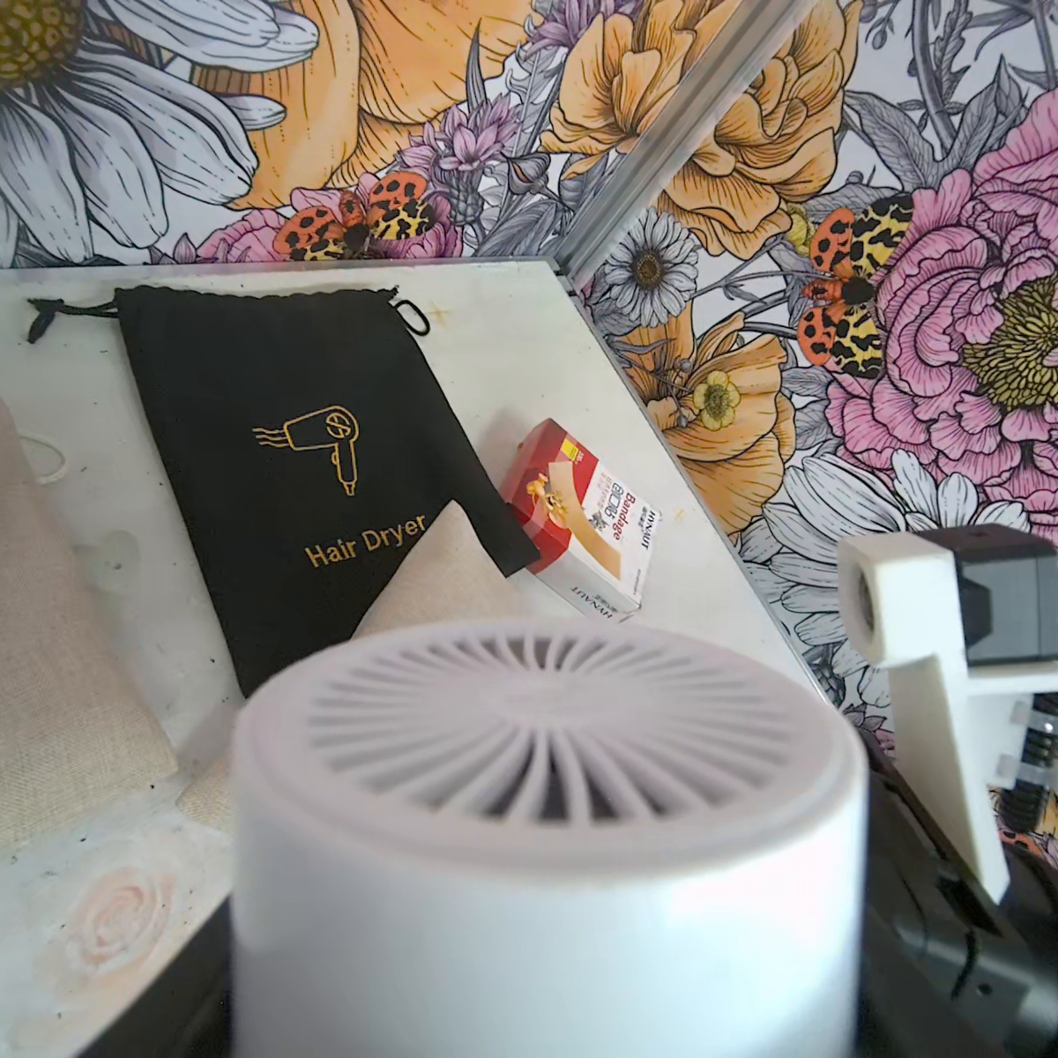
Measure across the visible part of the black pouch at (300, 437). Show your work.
Real size ≈ 19.8 cm
Edge pixels: (176, 496), (433, 376)
Size in pixels = √((433 − 176)² + (496 − 376)²) = 284 px
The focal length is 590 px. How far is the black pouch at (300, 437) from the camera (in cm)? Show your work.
Distance from the camera = focal length × real size / size in pixels = 590 × 19.8 / 284 = 41.1 cm
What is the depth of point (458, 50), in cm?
42.7
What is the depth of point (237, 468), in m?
0.37
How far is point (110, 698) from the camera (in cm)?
25.4
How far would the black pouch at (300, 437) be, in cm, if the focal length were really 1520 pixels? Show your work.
Distance from the camera = focal length × real size / size in pixels = 1520 × 19.8 / 284 = 106.0 cm
